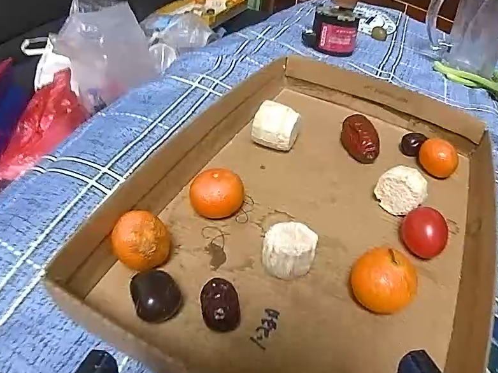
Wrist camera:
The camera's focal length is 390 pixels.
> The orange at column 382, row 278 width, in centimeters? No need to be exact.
3
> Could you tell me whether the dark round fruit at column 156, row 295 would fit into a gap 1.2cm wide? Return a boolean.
false
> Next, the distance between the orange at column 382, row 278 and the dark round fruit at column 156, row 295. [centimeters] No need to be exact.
11
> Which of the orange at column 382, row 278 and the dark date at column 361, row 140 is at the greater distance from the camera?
dark date
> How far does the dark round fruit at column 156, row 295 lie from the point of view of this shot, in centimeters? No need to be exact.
18
